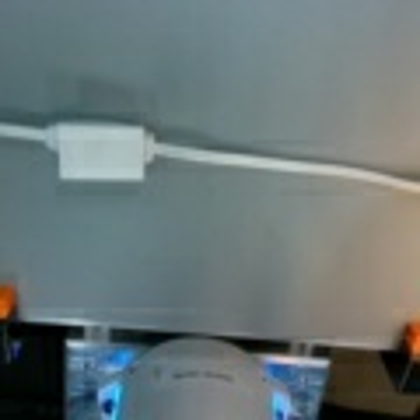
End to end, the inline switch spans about 2.0 inches.
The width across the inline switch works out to 1.2 inches.
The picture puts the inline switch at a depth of 11.1 inches.
